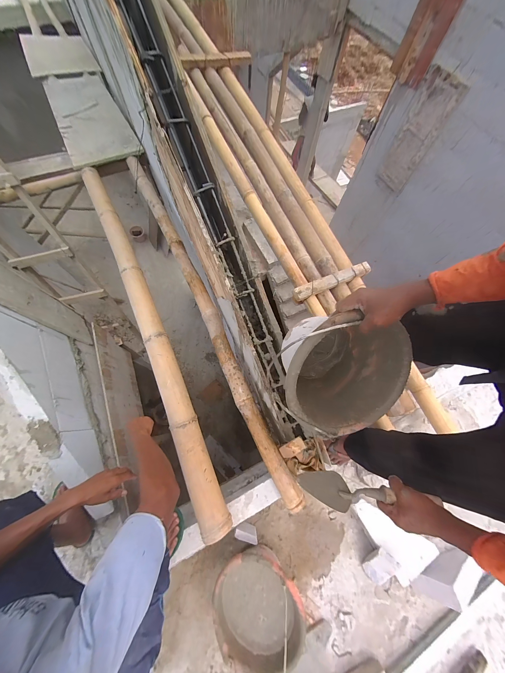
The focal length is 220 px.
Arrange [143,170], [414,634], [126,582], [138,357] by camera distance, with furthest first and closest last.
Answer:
[138,357]
[143,170]
[414,634]
[126,582]

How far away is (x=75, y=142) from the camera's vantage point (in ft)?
3.92

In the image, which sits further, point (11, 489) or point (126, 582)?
point (11, 489)

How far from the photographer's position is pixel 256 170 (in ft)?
3.85

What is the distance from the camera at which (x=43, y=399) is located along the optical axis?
773 mm

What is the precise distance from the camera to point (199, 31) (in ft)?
4.55

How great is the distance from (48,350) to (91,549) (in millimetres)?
800

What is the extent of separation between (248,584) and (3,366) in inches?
42.67

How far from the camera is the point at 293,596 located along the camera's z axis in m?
0.67

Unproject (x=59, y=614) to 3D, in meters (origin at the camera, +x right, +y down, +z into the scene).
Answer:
(-0.350, 0.503, 0.392)

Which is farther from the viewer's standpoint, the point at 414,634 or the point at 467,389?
the point at 467,389

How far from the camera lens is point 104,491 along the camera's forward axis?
0.62 meters

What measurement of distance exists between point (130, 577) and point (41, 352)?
2.892 feet

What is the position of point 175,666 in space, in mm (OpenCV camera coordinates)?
(-264, 1135, 746)

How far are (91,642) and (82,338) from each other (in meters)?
1.18

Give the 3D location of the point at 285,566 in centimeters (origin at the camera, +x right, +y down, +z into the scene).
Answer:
(13.0, 90.1, 84.9)

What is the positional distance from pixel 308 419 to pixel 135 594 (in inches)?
16.16

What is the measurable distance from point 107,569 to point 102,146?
1758mm

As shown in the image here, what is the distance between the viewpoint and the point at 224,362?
89.5 cm

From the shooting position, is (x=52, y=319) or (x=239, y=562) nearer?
(x=239, y=562)

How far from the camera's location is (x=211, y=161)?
593mm

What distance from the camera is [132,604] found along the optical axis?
0.34 metres

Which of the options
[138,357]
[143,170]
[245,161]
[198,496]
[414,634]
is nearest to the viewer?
[198,496]
